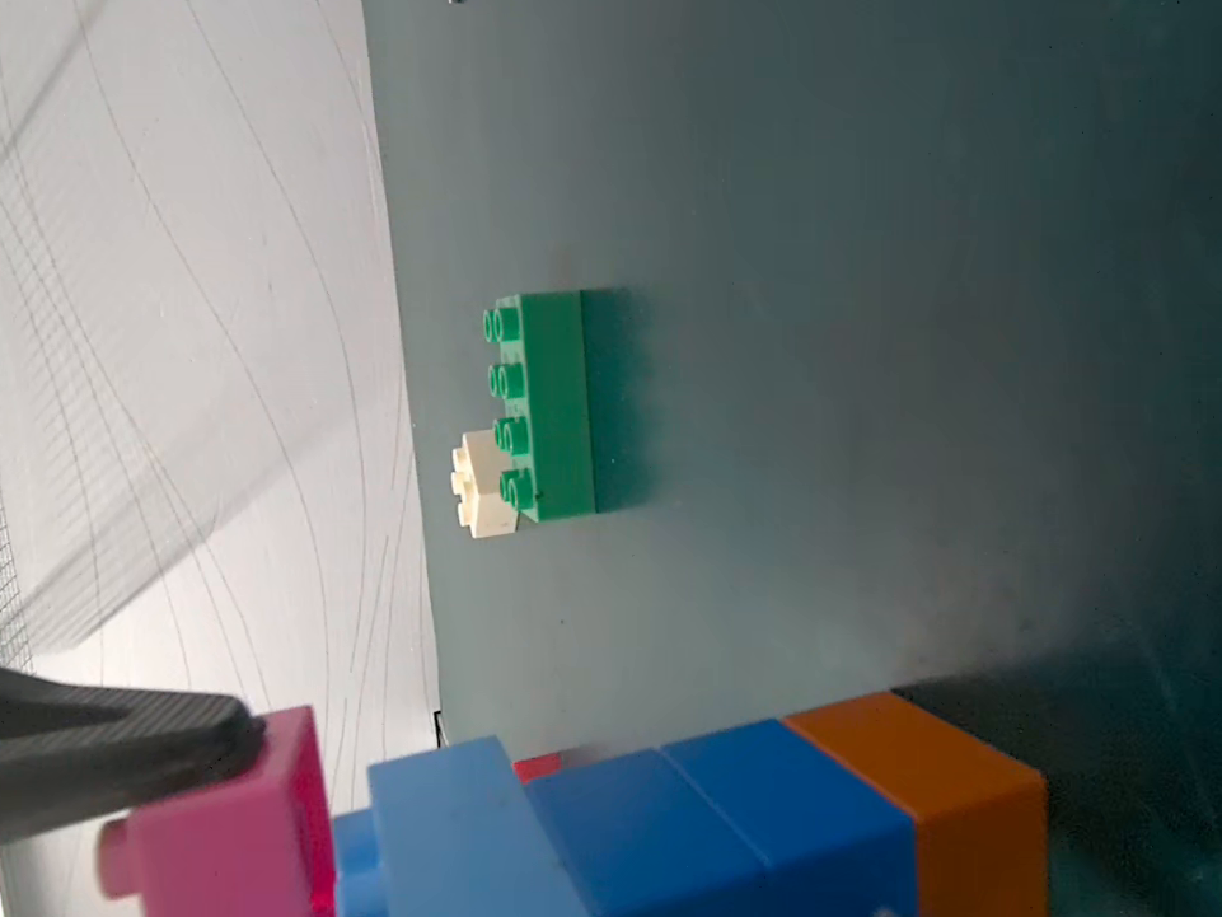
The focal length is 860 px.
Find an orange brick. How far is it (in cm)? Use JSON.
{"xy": [961, 850], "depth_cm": 9.9}
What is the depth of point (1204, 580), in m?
0.083
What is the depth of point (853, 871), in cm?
9.4
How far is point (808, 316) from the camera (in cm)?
14.2
